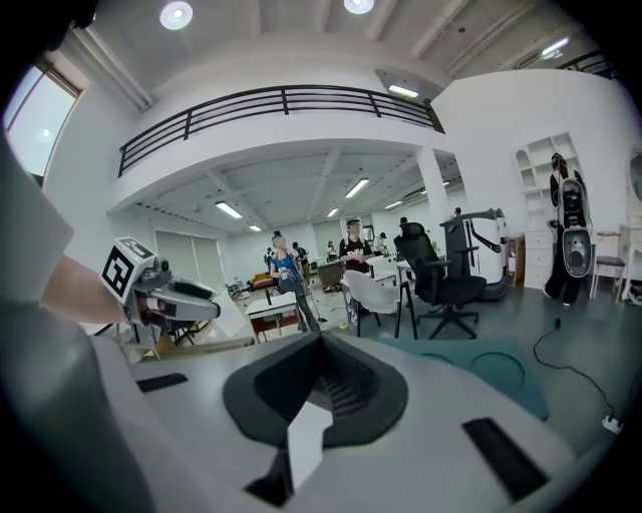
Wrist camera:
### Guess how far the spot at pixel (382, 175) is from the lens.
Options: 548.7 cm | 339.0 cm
339.0 cm

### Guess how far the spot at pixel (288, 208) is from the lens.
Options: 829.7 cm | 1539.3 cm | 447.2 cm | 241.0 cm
447.2 cm

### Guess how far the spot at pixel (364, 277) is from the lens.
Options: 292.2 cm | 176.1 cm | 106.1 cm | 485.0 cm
106.1 cm

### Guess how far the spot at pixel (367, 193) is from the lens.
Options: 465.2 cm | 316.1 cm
465.2 cm

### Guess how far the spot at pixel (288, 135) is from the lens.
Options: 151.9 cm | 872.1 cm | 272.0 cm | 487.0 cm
151.9 cm

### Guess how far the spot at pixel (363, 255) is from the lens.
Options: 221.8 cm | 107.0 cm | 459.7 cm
221.8 cm

